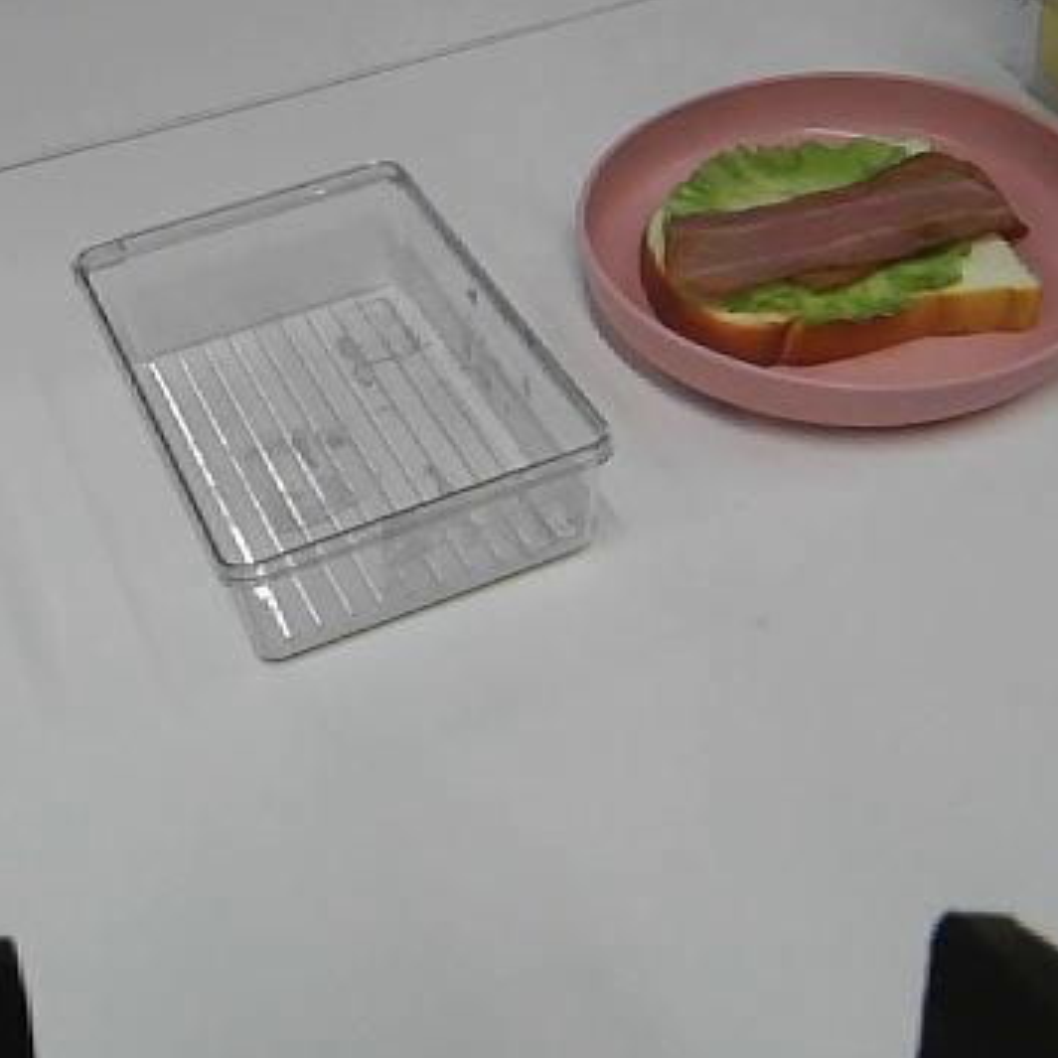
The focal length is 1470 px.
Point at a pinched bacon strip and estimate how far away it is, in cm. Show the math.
Pixel: (832, 236)
Edges: (669, 273), (998, 188)
Size in the image = sqrt((998 - 669)**2 + (273 - 188)**2) = 340 px
True size ~ 13.1 cm
Distance = focal length * true size / size in the image = 1470 * 13.1 / 340 = 56.6 cm
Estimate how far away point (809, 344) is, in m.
0.545
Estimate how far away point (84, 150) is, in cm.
68.9
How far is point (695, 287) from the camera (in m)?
0.553
